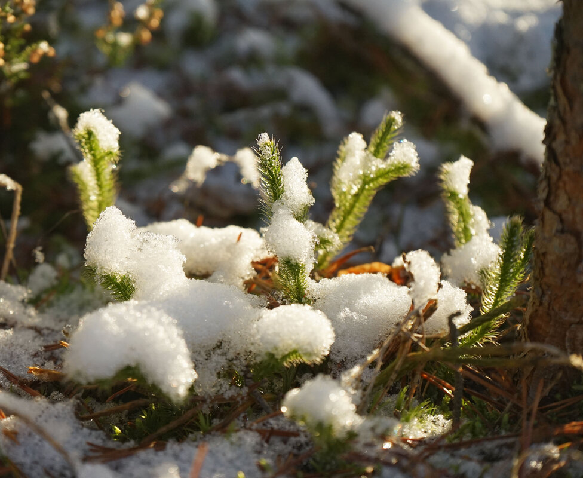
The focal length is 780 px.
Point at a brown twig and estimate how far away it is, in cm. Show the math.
Location: (117, 409)
Edge pixels: (79, 419), (156, 400)
Apparent size = √((156 - 79)² + (419 - 400)²) = 79 px
Physical size ≈ 2.9 cm
Depth = focal length · physical size / apparent size = 780 · 2.9 / 79 = 28.6 cm
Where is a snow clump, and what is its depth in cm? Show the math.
Location: (131, 347)
Edge pixels: (71, 336), (191, 361)
Apparent size = √((191 - 71)² + (361 - 336)²) = 123 px
Physical size ≈ 4.0 cm
Depth = focal length · physical size / apparent size = 780 · 4.0 / 123 = 25.4 cm
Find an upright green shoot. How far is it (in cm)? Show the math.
Location: (365, 178)
Edge pixels: (317, 267), (401, 116)
Apparent size = √((401 - 317)² + (267 - 116)²) = 173 px
Physical size ≈ 7.4 cm
Depth = focal length · physical size / apparent size = 780 · 7.4 / 173 = 33.4 cm
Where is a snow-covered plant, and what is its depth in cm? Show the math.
Location: (482, 249)
Edge pixels: (456, 161), (495, 335)
Apparent size = √((495 - 456)² + (335 - 161)²) = 178 px
Physical size ≈ 7.6 cm
Depth = focal length · physical size / apparent size = 780 · 7.6 / 178 = 33.3 cm
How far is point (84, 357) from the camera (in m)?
0.25
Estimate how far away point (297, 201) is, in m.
0.30
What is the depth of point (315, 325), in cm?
26.1
